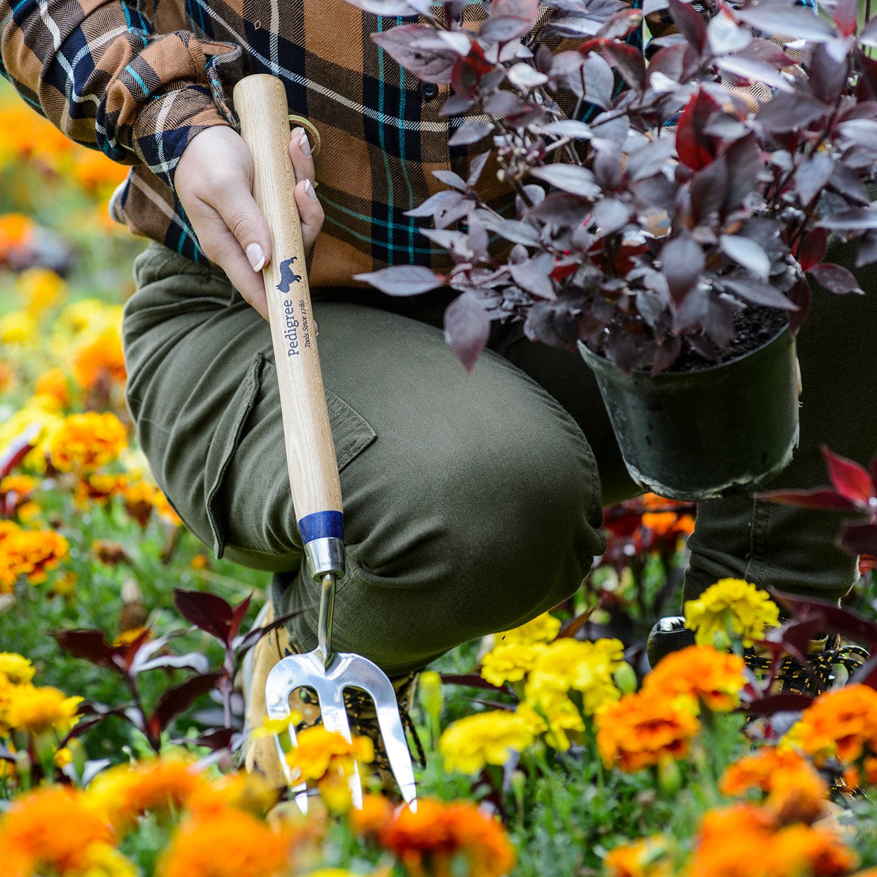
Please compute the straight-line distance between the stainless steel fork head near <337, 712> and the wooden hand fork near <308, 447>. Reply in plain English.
About 16.7 cm.
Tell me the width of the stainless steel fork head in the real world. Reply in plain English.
Close to 9.0 cm.
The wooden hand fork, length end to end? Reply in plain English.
46.9 cm end to end.
